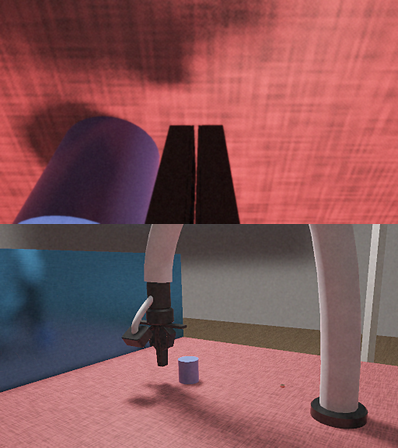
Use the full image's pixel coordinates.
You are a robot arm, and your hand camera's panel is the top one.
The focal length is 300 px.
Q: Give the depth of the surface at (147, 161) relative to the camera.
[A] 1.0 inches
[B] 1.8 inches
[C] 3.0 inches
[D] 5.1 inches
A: [D]
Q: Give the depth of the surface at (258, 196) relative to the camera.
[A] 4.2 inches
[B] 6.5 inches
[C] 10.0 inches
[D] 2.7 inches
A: [B]
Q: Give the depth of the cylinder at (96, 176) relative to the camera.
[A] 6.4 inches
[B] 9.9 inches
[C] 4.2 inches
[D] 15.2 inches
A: [C]
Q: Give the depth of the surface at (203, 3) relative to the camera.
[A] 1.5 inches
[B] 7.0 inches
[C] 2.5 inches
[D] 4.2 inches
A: [D]
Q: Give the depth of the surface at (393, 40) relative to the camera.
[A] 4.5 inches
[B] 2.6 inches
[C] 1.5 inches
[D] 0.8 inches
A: [A]
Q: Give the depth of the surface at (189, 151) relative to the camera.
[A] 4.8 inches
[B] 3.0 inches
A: [B]
